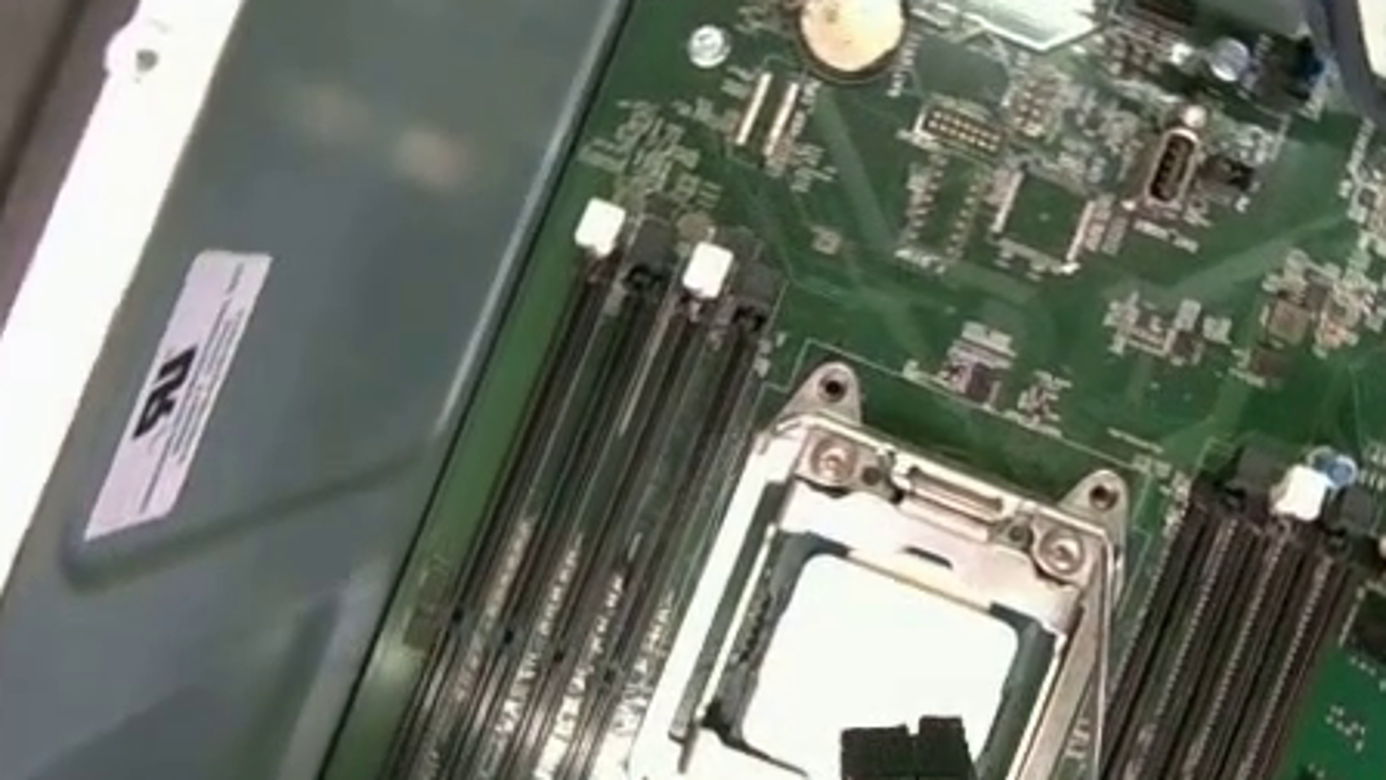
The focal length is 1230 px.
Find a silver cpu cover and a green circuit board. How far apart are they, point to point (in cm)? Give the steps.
Silver cpu cover: at (883, 589), depth: about 22.6 cm
Green circuit board: at (1047, 314), depth: about 23.6 cm
Offset across the image: about 6.0 cm
Depth offset = 23.6 - 22.6 = 1.0 cm
Distance = sqrt(offset across the image^2 + depth offset^2) = sqrt(6.0^2 + 1.0^2) = 6.1 cm
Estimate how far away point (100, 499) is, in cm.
11.5
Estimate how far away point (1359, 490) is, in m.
0.219
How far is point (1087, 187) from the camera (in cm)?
23.7
